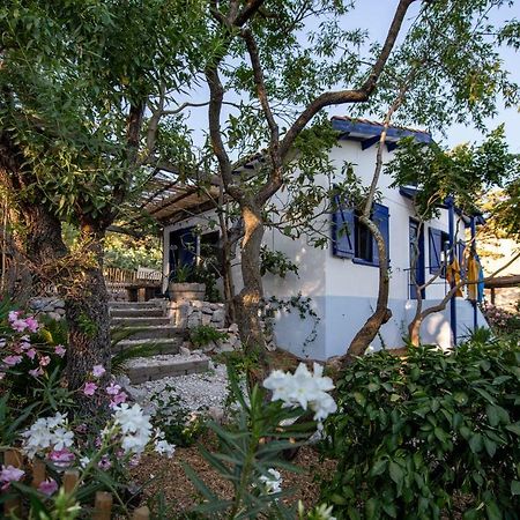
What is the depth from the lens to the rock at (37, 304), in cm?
496.1
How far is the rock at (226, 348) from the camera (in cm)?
750.0
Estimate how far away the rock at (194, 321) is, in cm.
777.0
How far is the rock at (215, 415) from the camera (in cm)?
417.6
